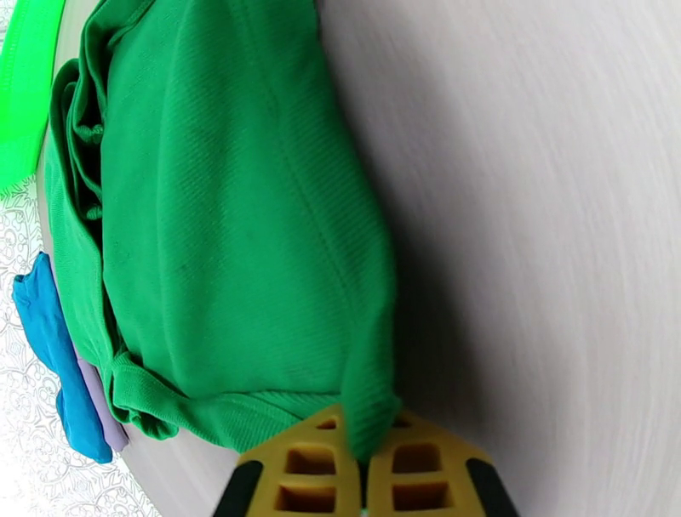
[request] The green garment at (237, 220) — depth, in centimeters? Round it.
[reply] 10 centimeters.
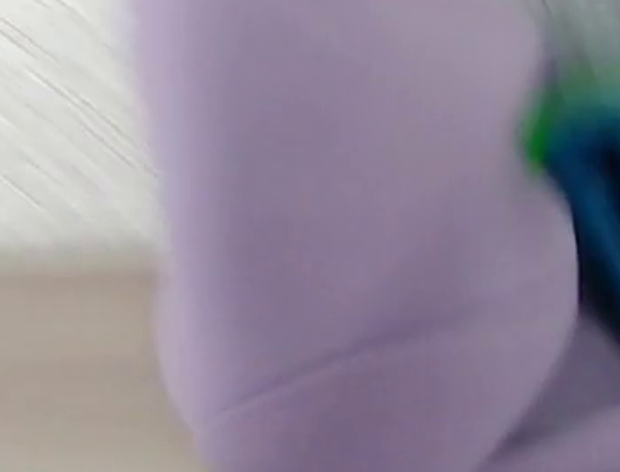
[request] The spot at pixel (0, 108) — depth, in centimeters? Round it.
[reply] 40 centimeters.
